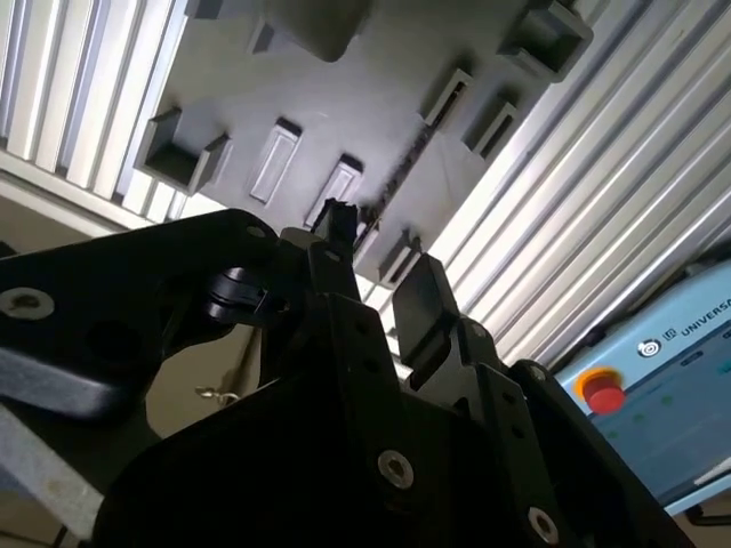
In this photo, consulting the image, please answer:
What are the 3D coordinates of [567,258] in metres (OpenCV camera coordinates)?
(0.156, -0.011, 0.346)

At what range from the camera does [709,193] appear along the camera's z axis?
12.56 inches

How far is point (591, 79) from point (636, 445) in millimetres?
321

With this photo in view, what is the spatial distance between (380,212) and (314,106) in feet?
0.269

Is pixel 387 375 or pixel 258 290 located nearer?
pixel 387 375

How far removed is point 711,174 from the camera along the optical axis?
0.312m

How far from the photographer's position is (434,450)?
0.079 meters

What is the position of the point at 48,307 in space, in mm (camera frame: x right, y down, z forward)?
(-46, 5, 65)

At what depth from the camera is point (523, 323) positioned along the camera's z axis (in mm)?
377

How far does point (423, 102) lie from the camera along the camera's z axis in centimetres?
28.5

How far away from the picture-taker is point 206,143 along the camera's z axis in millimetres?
299

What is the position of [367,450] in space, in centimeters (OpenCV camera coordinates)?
(0.0, 2.5, 6.3)

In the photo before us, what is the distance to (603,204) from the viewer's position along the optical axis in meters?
0.324

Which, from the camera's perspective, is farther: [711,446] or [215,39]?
[711,446]

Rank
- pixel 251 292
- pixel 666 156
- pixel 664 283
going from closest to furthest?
pixel 251 292 → pixel 666 156 → pixel 664 283

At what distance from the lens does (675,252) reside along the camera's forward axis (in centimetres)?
34.2

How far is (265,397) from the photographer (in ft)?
0.249

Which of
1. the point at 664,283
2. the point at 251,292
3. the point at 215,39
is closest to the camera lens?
the point at 251,292

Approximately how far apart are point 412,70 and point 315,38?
6.1cm

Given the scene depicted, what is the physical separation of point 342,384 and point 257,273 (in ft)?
0.118

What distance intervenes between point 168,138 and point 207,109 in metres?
0.032

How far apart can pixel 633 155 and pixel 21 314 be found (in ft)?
1.140

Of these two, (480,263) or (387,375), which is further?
(480,263)
